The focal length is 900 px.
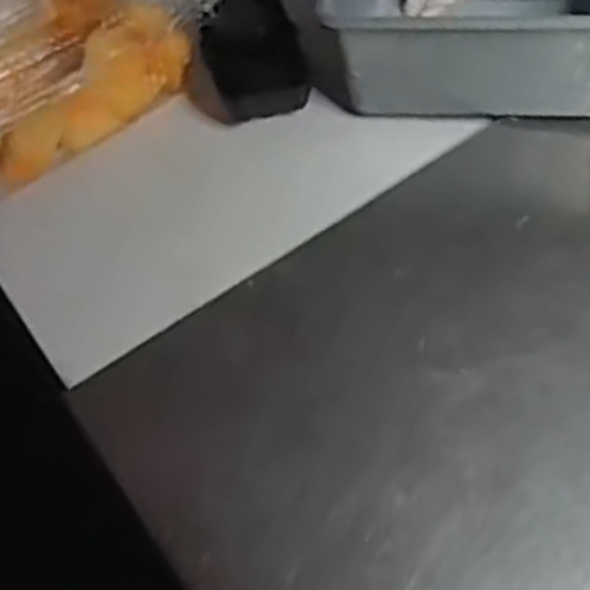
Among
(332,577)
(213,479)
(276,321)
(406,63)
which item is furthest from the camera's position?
(406,63)

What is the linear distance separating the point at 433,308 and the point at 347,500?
0.091m

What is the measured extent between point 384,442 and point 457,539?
4.6cm

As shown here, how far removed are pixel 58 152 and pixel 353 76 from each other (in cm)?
16.0

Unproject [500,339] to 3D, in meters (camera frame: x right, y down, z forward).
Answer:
(0.086, 0.018, 0.371)

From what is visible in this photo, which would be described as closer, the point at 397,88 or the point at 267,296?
the point at 267,296

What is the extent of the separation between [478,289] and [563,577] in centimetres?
12.5

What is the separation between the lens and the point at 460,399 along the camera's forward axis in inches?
14.05

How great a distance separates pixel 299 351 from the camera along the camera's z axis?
38.7cm

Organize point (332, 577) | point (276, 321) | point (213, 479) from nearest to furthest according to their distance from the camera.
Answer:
point (332, 577), point (213, 479), point (276, 321)

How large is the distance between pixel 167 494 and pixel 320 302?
10.2 cm

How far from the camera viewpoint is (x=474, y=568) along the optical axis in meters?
0.317

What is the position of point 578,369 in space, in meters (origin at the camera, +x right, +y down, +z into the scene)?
(0.114, 0.030, 0.358)

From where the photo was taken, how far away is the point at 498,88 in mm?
441

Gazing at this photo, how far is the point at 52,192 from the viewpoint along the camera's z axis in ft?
1.569

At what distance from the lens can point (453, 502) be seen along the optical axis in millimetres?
332

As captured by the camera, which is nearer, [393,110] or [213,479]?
[213,479]

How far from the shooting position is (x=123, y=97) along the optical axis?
1.589ft

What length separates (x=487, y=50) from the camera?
16.82 inches

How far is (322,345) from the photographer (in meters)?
0.387

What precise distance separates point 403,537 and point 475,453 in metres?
0.042

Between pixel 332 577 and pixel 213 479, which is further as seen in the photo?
pixel 213 479

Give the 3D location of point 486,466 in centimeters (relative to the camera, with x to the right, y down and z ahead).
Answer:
(7.1, 6.3, 33.9)
